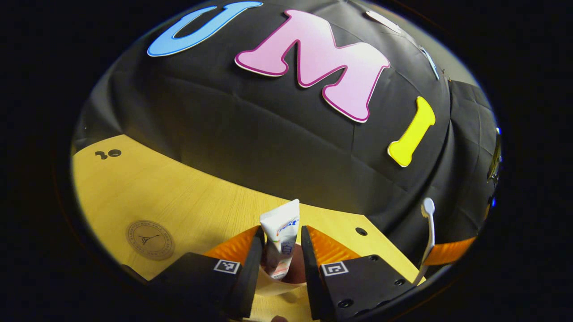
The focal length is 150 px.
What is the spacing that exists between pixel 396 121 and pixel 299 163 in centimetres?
34.6

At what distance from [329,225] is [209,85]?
54.4 cm

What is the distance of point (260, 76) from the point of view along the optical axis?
24.7 centimetres

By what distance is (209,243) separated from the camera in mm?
184

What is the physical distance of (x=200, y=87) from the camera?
0.240m

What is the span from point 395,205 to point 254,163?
0.701 metres

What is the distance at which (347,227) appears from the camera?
416 millimetres

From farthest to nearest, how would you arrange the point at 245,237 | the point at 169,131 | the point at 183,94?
1. the point at 169,131
2. the point at 183,94
3. the point at 245,237

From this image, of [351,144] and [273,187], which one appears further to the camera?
[273,187]

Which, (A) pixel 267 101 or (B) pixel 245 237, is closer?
(B) pixel 245 237

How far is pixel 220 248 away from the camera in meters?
0.085

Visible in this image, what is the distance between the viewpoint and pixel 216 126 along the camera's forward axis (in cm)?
30.3

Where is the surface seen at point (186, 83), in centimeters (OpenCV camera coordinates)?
(-23.5, -21.8, 22.6)

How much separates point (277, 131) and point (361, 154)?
25.2 cm

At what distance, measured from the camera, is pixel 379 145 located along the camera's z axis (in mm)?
363

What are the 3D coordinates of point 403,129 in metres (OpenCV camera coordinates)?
(0.391, -0.130, 0.343)

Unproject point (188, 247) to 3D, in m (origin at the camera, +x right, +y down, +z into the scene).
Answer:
(-0.156, 0.151, 0.150)

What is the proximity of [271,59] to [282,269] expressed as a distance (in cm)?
40.8

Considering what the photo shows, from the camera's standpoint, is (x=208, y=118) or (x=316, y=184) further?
(x=316, y=184)

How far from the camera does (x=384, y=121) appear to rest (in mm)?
327

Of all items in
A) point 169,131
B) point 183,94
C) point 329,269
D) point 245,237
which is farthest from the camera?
point 169,131

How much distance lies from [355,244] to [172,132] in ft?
2.108

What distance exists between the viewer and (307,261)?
7.8cm
